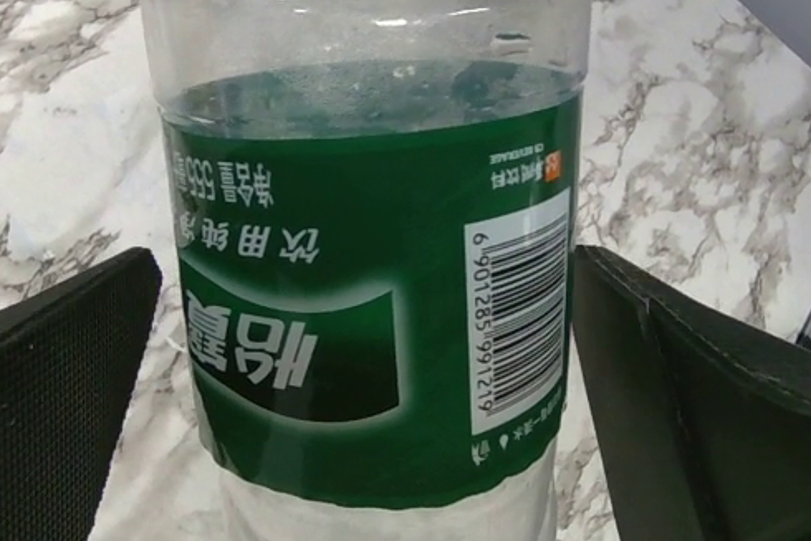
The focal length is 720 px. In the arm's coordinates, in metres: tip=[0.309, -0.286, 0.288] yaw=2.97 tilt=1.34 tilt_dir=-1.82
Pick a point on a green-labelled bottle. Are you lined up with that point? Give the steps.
Green-labelled bottle: at (350, 181)
Spot straight below the gripper: (360, 261)
Error right in the picture ≈ -0.017 m
Error up in the picture ≈ -0.010 m (measured parallel to the ground, though from here the point appears above the landing spot)
Picture right, in the arm's axes = (cos(yaw), sin(yaw)) = (cos(2.97), sin(2.97)) = (-0.985, 0.171)
Picture up, in the arm's axes = (-sin(yaw), cos(yaw)) = (-0.171, -0.985)
Move = error right × picture right + error up × picture up = -0.017 × (-0.985, 0.171) + (-0.010) × (-0.171, -0.985) = (0.018, 0.007) m
New position = tip + move = (0.309, -0.286) + (0.018, 0.007) = (0.327, -0.279) m
Distance to move = √(0.018² + 0.007²) = 0.019 m
Lined up (within 0.02 m)? 0.019 < 0.02, so yes
